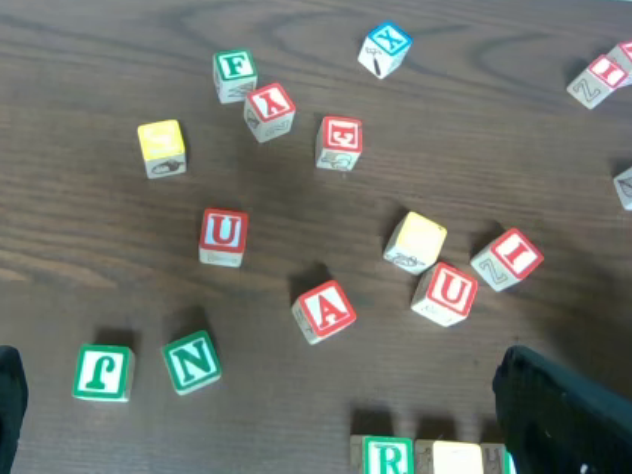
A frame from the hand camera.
- To stop the block at (506,261) from being pushed sideways into the baseball-face cube at (269,109), which side of the block at (506,261) should a stopper go on, right or left, as the camera sees it?
= left
- Scanning this photo from bottom to top, which of the baseball-face cube at (269,109) or the block at (506,261) do you reach last?
= the baseball-face cube
- In a mirrored copy of this image, which would be further right, the baseball-face cube at (269,109) or the block at (506,261)?
= the baseball-face cube
- If the image is revealed gradually from the bottom up, which of the block at (506,261) or the baseball-face cube at (269,109) appears first?
= the block
